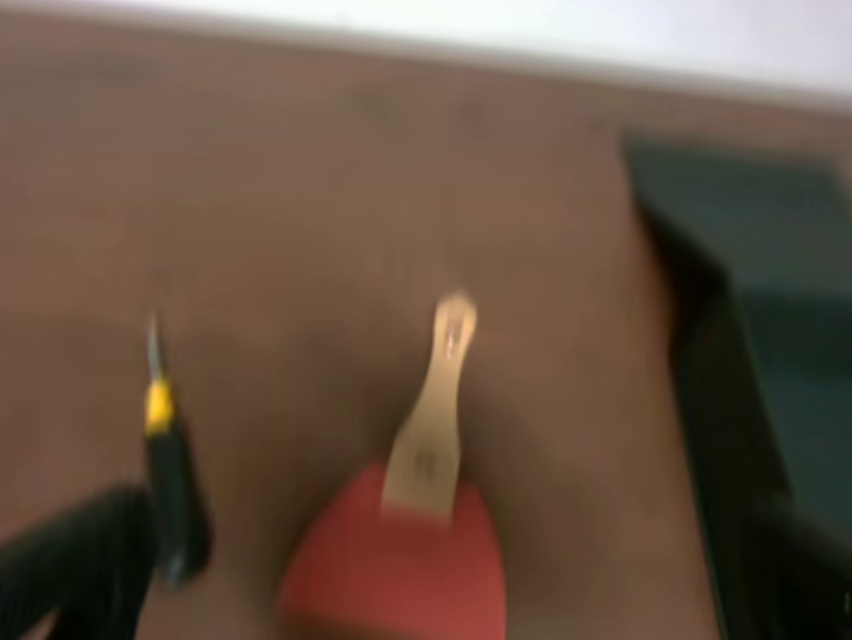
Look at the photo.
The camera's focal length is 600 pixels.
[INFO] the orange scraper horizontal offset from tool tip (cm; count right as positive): -2.4
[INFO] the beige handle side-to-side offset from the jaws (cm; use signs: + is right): -1.3
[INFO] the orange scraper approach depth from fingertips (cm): 11.4
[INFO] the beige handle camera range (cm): 29.7
